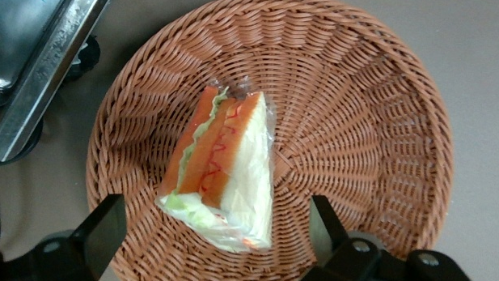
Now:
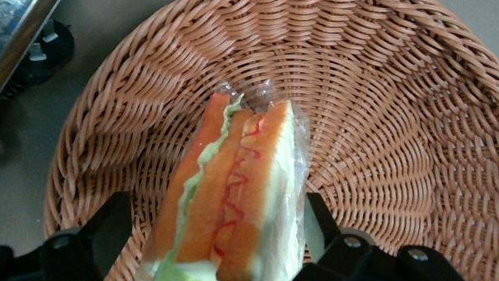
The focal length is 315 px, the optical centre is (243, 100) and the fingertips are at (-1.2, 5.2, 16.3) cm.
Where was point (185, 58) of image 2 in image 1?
[184, 60]
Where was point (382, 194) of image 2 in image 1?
[337, 162]
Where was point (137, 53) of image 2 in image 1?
[149, 59]
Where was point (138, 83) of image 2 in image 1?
[150, 80]
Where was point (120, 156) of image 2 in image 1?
[137, 134]
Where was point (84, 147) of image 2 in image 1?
[113, 127]
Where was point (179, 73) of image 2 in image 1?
[179, 71]
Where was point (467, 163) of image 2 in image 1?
[403, 138]
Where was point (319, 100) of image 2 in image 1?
[288, 90]
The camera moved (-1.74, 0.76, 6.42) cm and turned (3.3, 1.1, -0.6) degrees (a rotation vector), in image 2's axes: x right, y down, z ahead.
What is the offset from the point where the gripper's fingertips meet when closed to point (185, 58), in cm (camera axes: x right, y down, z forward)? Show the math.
Match in image 1: (184, 60)
Lens distortion: small
Corrected for the turn = (184, 60) rotated by (-3.3, -1.1, 0.6) degrees = (178, 78)
Parallax in y = 78 - 58 = 20 px
Pixels from centre = 78 - 100 = -22 px
Depth = (focal length * move down - pixels from centre * move ahead) / parallax = (315 * 0.76 - (-22) * 6.42) / 20 = (239.4 - (-141.24)) / 20 = 380.64 / 20 = 19.0 cm
Right of the camera = (x - centre x) * depth / focal length = (185 - 243) * 19.0 / 315 = -3.5 cm
Down from the camera = (y - centre y) * depth / focal length = (58 - 100) * 19.0 / 315 = -2.5 cm
Offset = (right, down, depth) - fingertips = (-3.5, -2.5, 19.0) - (-1.2, 5.2, 16.3) = (-2.3, -7.7, 2.7) cm
Between the fingers? no
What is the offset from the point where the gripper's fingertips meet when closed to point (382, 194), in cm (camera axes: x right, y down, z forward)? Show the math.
Match in image 1: (337, 162)
Lens distortion: small
Corrected for the turn = (337, 162) rotated by (-3.3, -1.1, 0.6) degrees = (331, 182)
Parallax in x = 331 - 382 = -51 px
Pixels from centre = 331 - 243 = 88 px
Depth = (focal length * move right - pixels from centre * move ahead) / parallax = (315 * (-1.74) - 88 * 6.42) / (-51) = (-548.1 - 564.96) / (-51) = -1113.06 / (-51) = 21.8 cm
Right of the camera = (x - centre x) * depth / focal length = (382 - 243) * 21.8 / 315 = 9.6 cm
Down from the camera = (y - centre y) * depth / focal length = (194 - 100) * 21.8 / 315 = 6.5 cm
Offset = (right, down, depth) - fingertips = (9.6, 6.5, 21.8) - (-1.2, 5.2, 16.3) = (10.8, 1.3, 5.5) cm
Between the fingers? no
